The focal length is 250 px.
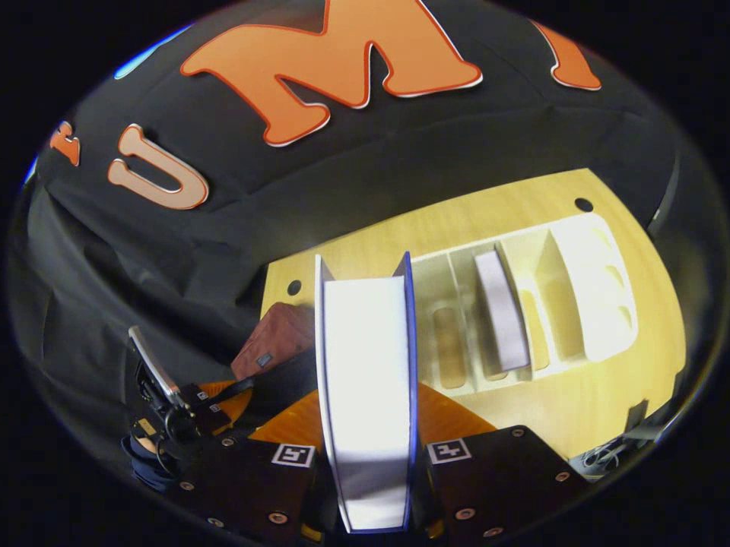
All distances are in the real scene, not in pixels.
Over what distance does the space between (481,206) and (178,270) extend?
957 millimetres

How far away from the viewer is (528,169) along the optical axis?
43.9cm

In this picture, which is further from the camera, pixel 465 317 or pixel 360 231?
pixel 360 231

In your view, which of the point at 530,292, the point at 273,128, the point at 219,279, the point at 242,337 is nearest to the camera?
the point at 273,128

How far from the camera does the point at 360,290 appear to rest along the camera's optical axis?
3.72 inches

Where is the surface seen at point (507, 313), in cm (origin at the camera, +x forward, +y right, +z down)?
(22.5, 15.1, 4.7)

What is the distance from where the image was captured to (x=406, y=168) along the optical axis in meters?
0.43

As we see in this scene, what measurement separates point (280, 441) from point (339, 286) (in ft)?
0.25

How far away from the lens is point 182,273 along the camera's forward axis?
0.67m

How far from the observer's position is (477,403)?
35.6 centimetres

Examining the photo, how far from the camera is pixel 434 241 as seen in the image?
0.57 metres

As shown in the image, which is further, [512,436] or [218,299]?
[218,299]

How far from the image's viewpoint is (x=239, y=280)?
2.201 ft

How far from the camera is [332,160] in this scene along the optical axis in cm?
39.0

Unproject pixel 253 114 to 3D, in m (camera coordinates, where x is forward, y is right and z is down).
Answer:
(0.262, -0.165, -0.272)

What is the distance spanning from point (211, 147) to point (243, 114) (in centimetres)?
9.7

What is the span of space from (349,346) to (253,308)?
0.81 m

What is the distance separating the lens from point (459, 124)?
0.31 metres

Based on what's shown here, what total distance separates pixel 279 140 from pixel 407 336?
0.39 metres

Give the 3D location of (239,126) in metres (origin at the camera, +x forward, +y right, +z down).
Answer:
(0.278, -0.194, -0.263)

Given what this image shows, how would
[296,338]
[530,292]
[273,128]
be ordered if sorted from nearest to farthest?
[273,128] → [530,292] → [296,338]

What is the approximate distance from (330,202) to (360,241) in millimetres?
189
